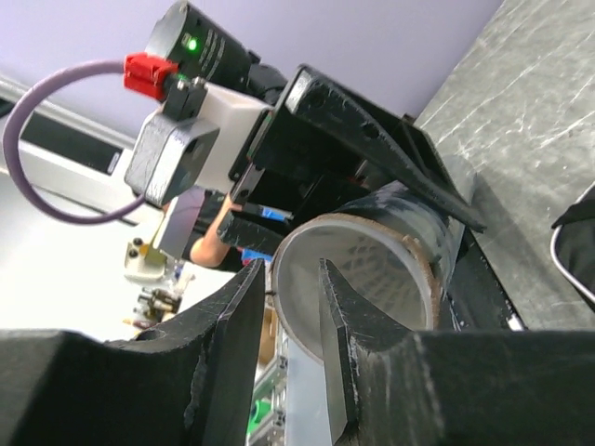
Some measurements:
Prompt: Along the gripper's axis, how far is the bag at 573,241 ahead of the jaws?
Response: 96 mm

Prompt: Left/right offset of the bag at 573,241 with respect to the end effector?
Response: Right 222 mm

